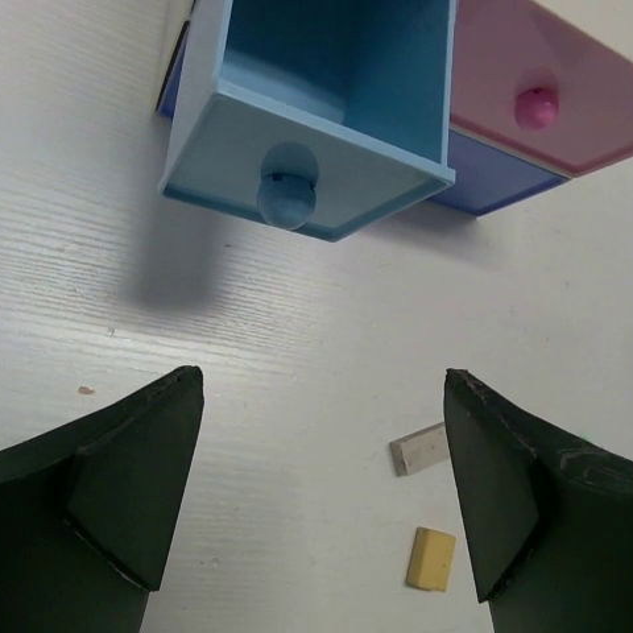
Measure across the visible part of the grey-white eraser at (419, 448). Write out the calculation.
Real size ≈ 2.4 cm
Opposite edges: (414, 433), (427, 468)
Size in the image = sqrt((427 - 414)^2 + (468 - 433)^2) = 37 px
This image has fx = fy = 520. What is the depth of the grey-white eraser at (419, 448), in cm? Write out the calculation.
Depth = focal length * real size / size in the image = 520 * 2.4 / 37 = 33.7 cm
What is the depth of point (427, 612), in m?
0.312
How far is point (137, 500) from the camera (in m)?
0.104
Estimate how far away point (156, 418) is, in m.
0.114
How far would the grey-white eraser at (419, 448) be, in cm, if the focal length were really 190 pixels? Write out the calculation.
Depth = focal length * real size / size in the image = 190 * 2.4 / 37 = 12.3 cm
